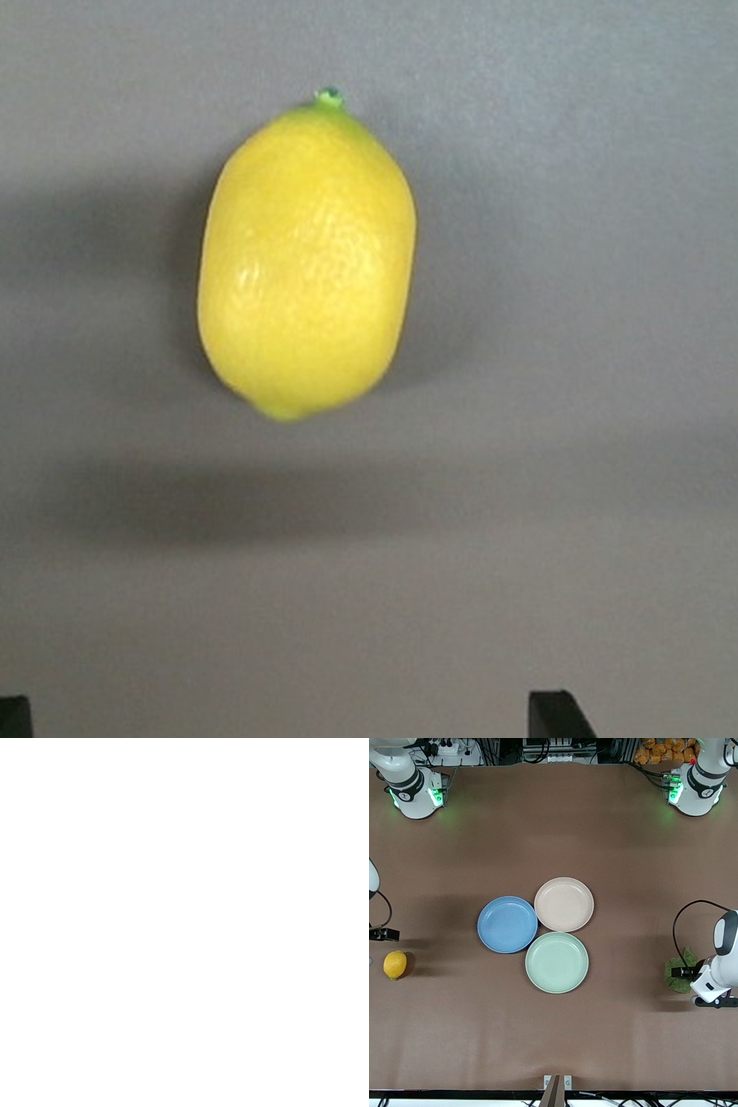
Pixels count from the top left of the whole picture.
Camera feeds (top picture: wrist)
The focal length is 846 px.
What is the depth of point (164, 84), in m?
0.255
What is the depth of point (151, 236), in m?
0.268
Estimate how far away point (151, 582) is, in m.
0.303
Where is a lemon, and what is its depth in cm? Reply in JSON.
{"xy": [307, 264], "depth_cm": 21.2}
